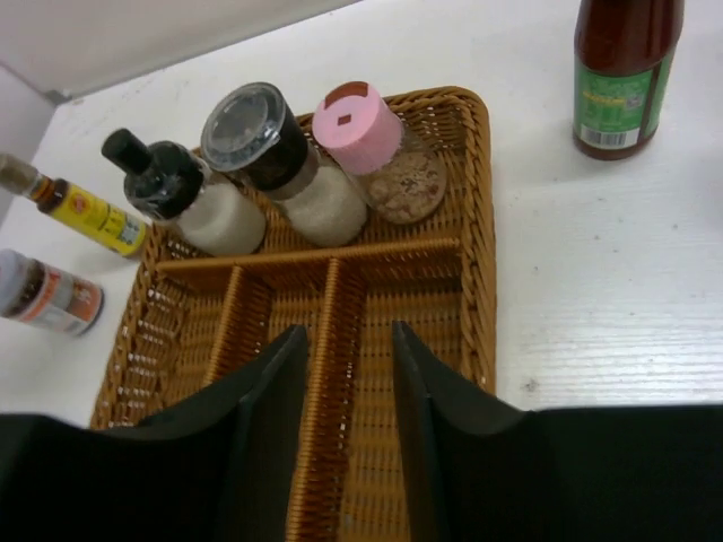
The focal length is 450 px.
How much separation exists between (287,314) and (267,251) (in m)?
0.069

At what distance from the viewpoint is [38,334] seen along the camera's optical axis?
0.503 metres

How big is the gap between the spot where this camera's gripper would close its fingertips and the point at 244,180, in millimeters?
161

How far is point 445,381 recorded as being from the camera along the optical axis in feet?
0.303

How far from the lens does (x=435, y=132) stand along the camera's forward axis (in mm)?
346

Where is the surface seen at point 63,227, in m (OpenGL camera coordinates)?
(-0.389, 0.062, -0.571)

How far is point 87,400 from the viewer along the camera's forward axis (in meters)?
0.430

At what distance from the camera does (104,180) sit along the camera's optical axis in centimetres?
57.5

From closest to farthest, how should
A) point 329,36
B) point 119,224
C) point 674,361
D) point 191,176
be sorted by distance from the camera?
point 674,361
point 191,176
point 119,224
point 329,36

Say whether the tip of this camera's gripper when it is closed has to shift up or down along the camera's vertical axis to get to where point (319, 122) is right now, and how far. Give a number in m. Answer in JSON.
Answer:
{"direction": "up", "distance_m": 0.113}

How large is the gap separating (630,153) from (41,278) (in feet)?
1.682

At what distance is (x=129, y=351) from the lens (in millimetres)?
352

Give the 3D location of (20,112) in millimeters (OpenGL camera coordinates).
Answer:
(-576, 274, -739)

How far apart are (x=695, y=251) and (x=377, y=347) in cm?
21.1

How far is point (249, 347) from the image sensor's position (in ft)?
1.120

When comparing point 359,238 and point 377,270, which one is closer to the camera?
point 377,270

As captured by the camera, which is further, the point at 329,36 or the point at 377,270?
the point at 329,36

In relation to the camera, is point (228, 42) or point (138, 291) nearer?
point (138, 291)

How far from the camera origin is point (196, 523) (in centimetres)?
6.1

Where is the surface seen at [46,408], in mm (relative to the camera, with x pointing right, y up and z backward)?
(-324, -137, -450)

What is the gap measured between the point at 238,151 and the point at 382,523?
9.54 inches

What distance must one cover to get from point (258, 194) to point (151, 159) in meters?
0.125

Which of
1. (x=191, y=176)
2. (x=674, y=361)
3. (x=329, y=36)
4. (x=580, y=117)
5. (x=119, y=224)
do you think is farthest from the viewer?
(x=329, y=36)

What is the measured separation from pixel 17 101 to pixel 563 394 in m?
0.919

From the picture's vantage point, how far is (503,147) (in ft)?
1.157

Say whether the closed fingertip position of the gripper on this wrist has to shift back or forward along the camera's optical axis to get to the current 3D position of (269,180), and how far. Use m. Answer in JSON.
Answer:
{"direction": "forward", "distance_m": 0.128}

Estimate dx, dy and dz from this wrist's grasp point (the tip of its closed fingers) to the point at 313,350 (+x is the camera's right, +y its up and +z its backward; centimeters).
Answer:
(-3.3, -3.9, -19.1)
